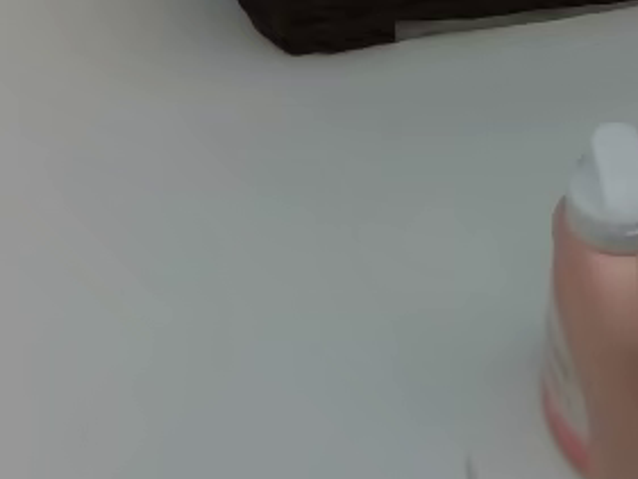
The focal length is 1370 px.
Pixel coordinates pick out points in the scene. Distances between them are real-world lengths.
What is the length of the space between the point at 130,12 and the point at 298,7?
0.273 feet

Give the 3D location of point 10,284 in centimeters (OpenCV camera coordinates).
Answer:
(-10.4, 1.6, 48.6)

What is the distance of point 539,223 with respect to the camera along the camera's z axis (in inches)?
18.86

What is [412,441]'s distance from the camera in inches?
16.85

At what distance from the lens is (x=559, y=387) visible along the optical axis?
39.7cm

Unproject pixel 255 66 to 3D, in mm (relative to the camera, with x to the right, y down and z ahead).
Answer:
(-24, -67, 544)

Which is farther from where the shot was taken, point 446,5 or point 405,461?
point 446,5

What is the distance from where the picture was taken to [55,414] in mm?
450

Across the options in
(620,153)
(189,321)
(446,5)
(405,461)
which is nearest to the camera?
(620,153)

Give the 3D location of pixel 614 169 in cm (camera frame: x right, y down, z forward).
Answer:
(7.3, -1.8, 33.7)

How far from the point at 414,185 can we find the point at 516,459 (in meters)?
0.120

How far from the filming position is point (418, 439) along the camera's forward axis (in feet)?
1.405

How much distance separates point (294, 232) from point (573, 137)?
0.109 m

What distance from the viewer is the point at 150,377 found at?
0.455 meters

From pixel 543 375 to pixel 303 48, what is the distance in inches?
7.36

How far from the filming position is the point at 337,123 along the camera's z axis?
20.47 inches

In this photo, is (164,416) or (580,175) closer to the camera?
(580,175)

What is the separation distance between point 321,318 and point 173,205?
0.076 metres

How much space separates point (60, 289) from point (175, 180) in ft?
0.194

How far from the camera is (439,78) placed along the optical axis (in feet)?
1.740

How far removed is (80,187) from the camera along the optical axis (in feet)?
1.681

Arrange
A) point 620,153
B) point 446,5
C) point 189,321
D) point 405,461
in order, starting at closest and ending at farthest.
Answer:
1. point 620,153
2. point 405,461
3. point 189,321
4. point 446,5
